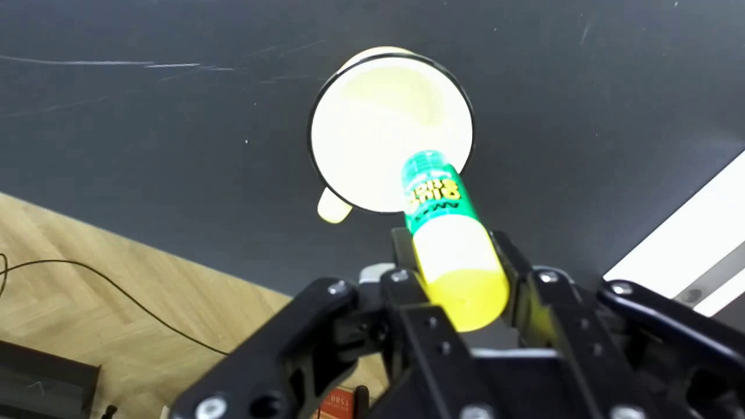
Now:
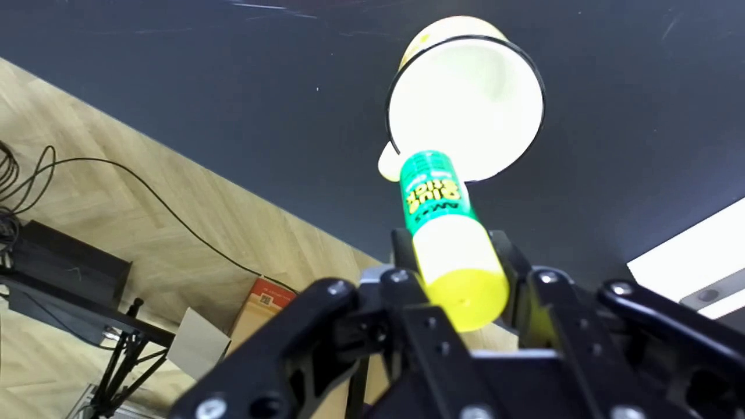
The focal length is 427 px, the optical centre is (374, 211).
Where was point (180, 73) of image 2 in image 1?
[98, 146]
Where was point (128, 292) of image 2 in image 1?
[99, 400]
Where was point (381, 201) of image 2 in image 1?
[335, 251]
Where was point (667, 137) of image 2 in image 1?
[610, 140]
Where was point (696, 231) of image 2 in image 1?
[664, 231]
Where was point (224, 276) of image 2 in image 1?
[203, 365]
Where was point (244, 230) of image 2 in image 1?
[218, 311]
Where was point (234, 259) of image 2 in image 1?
[211, 344]
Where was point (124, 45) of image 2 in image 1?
[33, 124]
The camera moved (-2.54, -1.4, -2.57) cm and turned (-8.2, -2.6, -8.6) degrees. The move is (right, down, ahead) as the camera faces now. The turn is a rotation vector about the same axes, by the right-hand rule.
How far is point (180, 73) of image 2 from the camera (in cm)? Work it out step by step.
Match in image 1: (98, 146)
Lens distortion: small
Without the rotation = (98, 146) rotated by (8.2, 2.6, 8.6) degrees = (132, 44)
Disparity in x = 132 - 180 = -48 px
Pixels from centre = 132 - 374 = -242 px
Depth = (focal length * move right - pixels from centre * move ahead) / disparity = (427 * (-2.54) - (-242) * (-2.57)) / (-48) = (-1084.58 - 621.94) / (-48) = -1706.52 / (-48) = 35.6 cm
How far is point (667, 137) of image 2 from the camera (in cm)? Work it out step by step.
Match in image 1: (610, 140)
Lens distortion: small
Without the rotation = (610, 140) rotated by (8.2, 2.6, 8.6) degrees = (657, 113)
Disparity in y = 113 - 137 = -24 px
Pixels from centre = 113 - 211 = -98 px
Depth = (focal length * move down - pixels from centre * move ahead) / disparity = (427 * (-1.4) - (-98) * (-2.57)) / (-24) = (-597.8 - 251.86) / (-24) = -849.66 / (-24) = 35.4 cm
